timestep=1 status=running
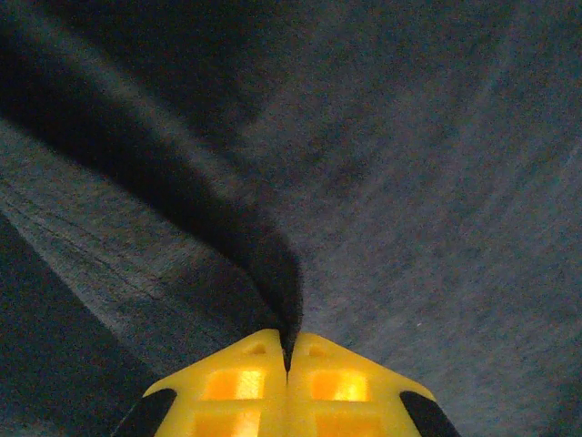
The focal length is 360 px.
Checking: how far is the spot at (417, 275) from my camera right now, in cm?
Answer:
17.5 centimetres
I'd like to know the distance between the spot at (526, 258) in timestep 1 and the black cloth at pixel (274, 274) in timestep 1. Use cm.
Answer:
14.5 centimetres
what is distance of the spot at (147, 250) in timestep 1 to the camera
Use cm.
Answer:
12.6 centimetres
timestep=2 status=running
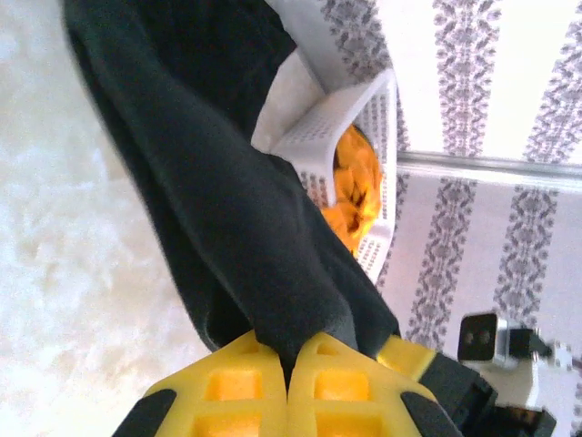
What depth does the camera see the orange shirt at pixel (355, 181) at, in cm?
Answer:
46.9 centimetres
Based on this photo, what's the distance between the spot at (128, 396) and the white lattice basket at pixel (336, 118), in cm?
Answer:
36.4 centimetres
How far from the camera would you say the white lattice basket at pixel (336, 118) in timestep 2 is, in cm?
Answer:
42.3 centimetres
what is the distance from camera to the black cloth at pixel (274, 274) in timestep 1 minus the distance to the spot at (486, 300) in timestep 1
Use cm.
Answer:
-5.1 centimetres
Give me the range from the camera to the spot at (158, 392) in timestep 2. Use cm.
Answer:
6.3 centimetres
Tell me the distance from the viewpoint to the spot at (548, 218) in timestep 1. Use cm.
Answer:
18.7 centimetres
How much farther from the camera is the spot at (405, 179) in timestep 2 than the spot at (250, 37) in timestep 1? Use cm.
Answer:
66.6 centimetres
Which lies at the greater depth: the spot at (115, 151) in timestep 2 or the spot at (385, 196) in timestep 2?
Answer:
The spot at (385, 196) in timestep 2
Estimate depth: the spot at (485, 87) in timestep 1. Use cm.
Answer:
14.3 centimetres
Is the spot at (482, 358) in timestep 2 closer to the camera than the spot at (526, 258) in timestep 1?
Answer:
No
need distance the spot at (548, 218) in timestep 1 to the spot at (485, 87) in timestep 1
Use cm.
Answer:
9.1 centimetres
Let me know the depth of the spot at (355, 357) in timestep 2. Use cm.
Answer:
7.6 centimetres
